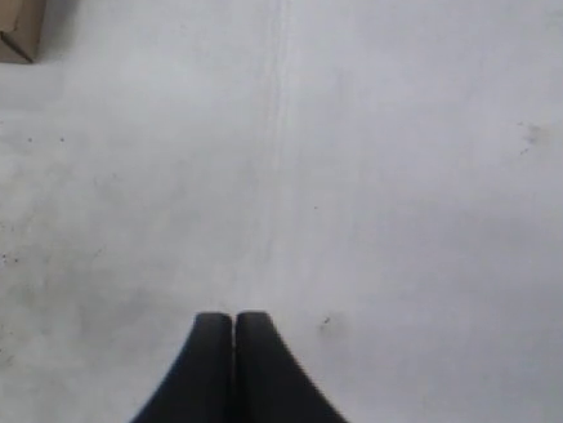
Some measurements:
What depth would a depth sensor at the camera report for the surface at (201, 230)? 346 mm
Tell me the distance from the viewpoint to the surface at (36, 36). 361 mm
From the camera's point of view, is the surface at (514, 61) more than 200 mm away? yes
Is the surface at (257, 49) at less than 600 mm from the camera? yes
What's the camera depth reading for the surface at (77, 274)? 343 mm
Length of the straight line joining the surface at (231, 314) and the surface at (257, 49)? 151 mm
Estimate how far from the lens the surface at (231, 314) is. 338 mm
